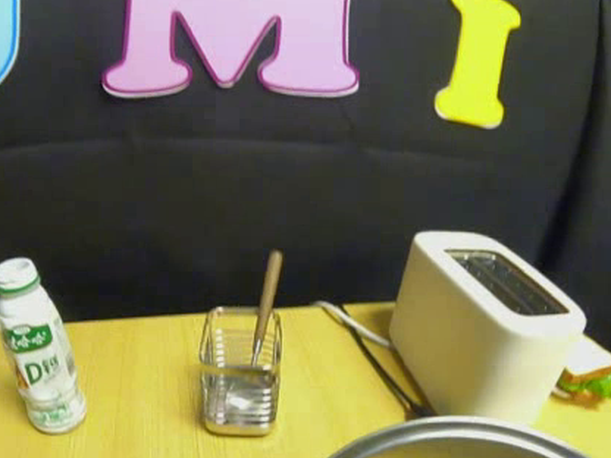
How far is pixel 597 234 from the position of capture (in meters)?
0.886

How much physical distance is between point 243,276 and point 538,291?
0.440 metres

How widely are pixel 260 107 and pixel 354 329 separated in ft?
1.201

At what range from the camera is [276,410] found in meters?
0.414

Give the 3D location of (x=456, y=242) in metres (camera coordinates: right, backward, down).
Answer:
(0.184, -0.559, 0.012)

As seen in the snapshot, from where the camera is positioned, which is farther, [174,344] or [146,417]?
[174,344]

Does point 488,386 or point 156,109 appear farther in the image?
point 156,109

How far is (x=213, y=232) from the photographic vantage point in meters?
0.683

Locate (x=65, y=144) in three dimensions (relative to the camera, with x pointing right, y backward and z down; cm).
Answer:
(-30.8, -56.3, -14.4)

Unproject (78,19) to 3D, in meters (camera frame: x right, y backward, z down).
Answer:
(-0.265, -0.501, -0.325)

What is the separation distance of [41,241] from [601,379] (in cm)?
77.2

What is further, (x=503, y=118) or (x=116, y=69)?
(x=503, y=118)

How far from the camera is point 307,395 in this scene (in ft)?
1.578

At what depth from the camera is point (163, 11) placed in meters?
0.530

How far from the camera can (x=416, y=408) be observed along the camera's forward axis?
0.449m

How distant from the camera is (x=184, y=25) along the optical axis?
55.1cm

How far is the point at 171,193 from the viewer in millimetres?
642

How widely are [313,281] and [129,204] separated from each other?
1.068 ft

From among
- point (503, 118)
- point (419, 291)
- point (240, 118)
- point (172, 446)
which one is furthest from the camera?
point (503, 118)

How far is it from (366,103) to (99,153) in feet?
1.251

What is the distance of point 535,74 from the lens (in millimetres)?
743

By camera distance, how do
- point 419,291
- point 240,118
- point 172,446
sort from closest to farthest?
point 172,446, point 419,291, point 240,118

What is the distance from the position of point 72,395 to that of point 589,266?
1.008 m
